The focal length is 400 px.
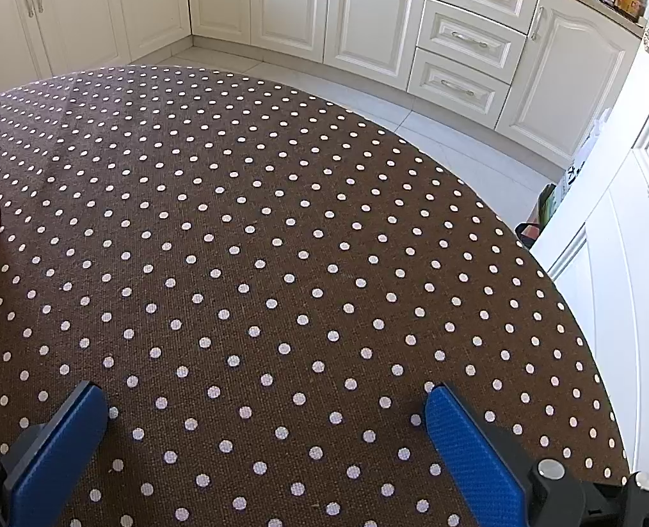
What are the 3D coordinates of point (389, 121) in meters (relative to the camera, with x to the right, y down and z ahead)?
(0.263, -0.545, 1.442)

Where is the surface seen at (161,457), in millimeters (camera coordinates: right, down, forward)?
(-47, 59, 100)

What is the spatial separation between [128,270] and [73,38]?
1.68 m

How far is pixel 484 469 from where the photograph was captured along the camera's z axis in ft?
0.26

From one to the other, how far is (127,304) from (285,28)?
5.906 feet

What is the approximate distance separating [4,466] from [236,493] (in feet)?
0.21

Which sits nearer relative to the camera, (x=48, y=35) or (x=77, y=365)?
(x=77, y=365)

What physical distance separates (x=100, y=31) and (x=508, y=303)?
1.83 meters

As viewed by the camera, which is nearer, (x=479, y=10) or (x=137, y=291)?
(x=137, y=291)

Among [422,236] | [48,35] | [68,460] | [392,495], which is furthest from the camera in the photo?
[48,35]

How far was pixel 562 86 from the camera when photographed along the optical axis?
1.13 metres

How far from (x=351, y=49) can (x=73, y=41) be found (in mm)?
1173

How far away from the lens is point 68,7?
3.519ft

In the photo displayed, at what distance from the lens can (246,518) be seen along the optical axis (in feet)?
0.31

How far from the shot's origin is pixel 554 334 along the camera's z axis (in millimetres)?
146

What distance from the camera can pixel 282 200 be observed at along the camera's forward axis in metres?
0.17

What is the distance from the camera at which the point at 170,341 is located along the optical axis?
4.92 inches

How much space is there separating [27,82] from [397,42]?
1481 mm

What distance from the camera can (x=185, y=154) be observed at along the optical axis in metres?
0.18

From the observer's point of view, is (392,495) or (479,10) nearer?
(392,495)

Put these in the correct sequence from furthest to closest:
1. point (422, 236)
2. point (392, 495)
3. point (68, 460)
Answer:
point (422, 236) > point (392, 495) > point (68, 460)

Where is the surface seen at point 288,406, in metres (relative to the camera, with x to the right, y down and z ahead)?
(-0.011, 0.045, 0.119)

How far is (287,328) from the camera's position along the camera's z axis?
135 mm
